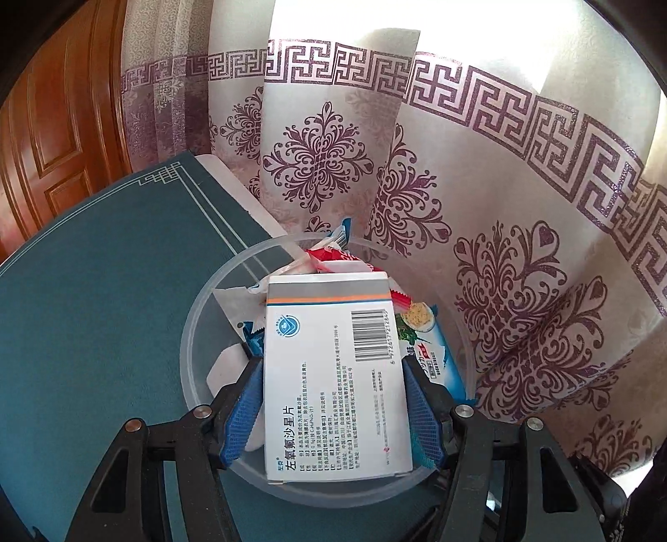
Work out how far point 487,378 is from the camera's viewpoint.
It's roughly 7.2 inches from the lens.
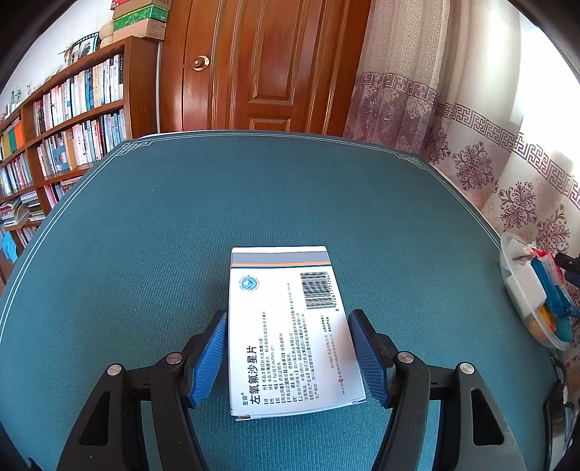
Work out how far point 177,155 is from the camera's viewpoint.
It's roughly 12.3 inches from the lens.
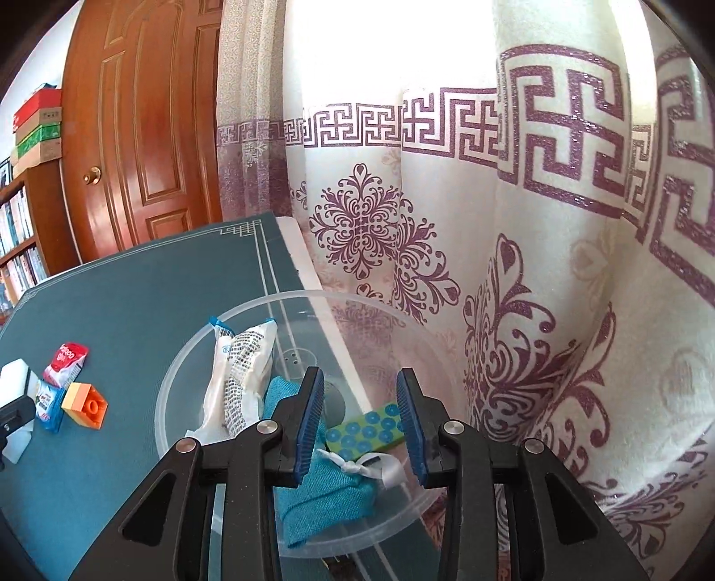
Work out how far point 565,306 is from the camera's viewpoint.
It's roughly 2.8 inches from the lens.
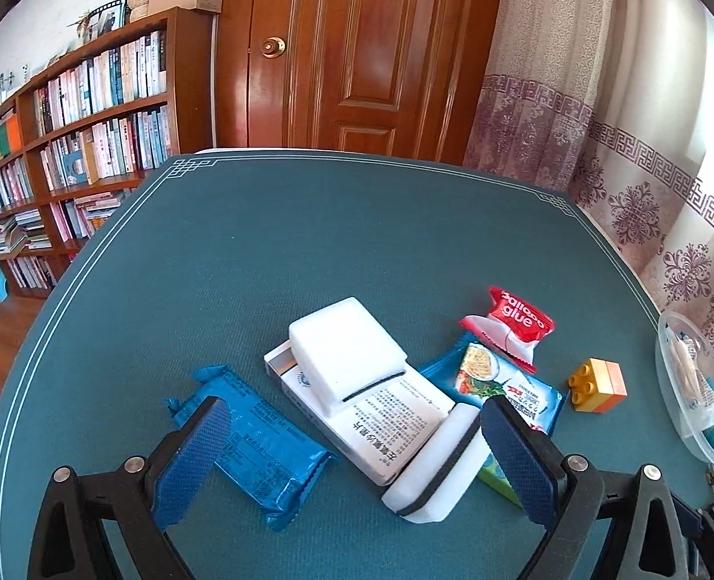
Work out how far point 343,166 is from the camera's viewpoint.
It's roughly 17.0 inches from the lens.
